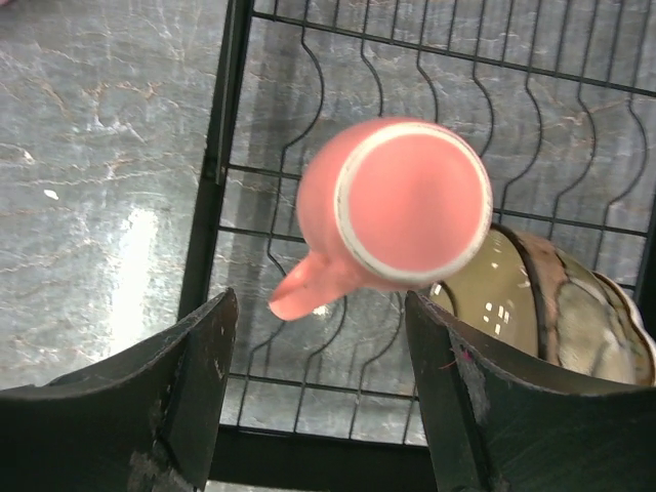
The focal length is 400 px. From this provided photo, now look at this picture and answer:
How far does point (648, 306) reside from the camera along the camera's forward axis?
251mm

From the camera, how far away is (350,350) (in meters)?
0.275

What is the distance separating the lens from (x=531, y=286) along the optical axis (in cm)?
15.2

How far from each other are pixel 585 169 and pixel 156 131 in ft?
0.957

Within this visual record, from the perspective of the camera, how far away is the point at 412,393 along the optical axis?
10.97 inches

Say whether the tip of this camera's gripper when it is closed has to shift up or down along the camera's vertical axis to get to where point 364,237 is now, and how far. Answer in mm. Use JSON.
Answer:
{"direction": "up", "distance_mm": 24}

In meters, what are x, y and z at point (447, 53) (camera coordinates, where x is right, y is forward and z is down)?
(0.080, 0.262, -0.127)

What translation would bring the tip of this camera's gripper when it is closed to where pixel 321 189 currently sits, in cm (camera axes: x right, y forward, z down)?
(0.0, 0.3, -4.3)

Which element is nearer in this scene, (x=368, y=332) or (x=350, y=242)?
(x=350, y=242)

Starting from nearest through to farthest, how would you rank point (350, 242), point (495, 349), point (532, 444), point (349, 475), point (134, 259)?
point (532, 444) → point (495, 349) → point (350, 242) → point (349, 475) → point (134, 259)

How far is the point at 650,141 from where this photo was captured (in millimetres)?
269

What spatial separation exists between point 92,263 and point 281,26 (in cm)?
19.6

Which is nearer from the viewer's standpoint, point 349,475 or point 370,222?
point 370,222

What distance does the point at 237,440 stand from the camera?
226 mm

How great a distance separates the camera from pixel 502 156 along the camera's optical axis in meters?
0.273

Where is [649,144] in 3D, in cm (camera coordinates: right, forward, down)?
(22.0, 26.9, -7.0)

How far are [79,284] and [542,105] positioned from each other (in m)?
0.332

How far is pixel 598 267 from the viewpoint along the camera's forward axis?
0.285 m

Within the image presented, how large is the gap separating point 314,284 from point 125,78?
19.4 centimetres

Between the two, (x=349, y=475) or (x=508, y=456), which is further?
(x=349, y=475)

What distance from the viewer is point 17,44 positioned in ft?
0.804

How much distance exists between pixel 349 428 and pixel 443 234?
0.192m

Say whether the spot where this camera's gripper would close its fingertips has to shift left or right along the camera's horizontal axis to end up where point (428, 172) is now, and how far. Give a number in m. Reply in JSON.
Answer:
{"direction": "right", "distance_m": 0.038}

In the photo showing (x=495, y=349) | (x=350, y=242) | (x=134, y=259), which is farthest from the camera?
(x=134, y=259)

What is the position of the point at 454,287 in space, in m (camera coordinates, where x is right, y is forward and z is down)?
(0.080, 0.249, 0.025)

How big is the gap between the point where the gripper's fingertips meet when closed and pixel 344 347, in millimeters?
136

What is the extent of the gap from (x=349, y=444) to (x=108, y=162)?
0.234 meters
